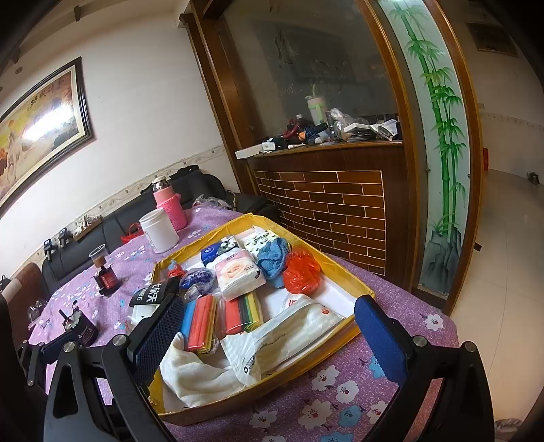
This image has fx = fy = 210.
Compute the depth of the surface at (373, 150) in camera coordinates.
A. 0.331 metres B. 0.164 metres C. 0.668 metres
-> C
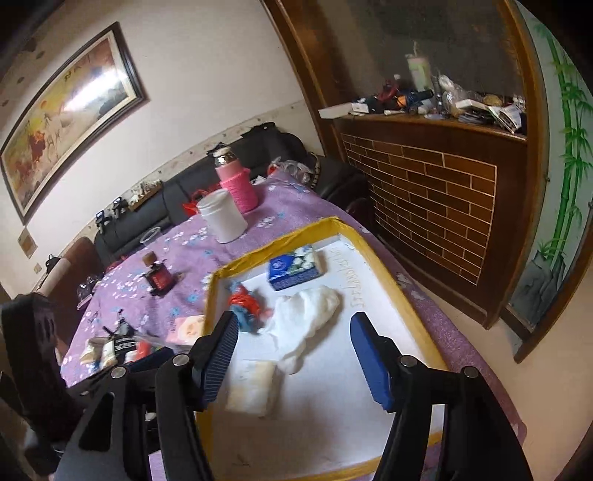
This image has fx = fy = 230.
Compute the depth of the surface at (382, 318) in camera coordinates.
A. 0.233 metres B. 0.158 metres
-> A
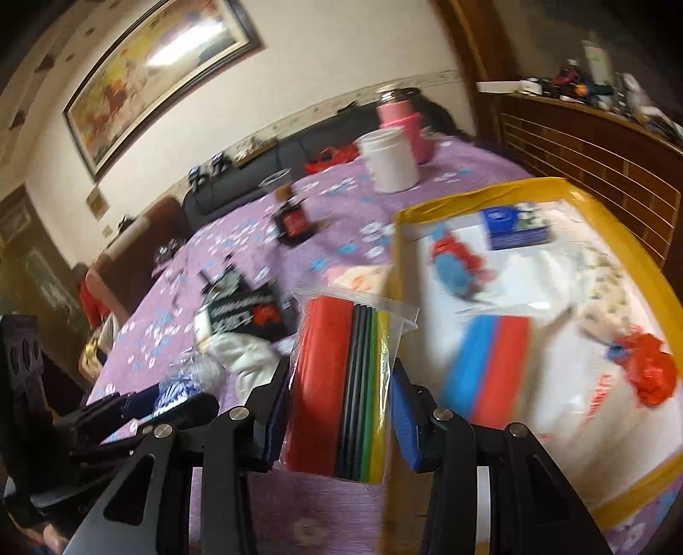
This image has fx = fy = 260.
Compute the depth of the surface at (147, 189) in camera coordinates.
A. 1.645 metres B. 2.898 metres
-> A
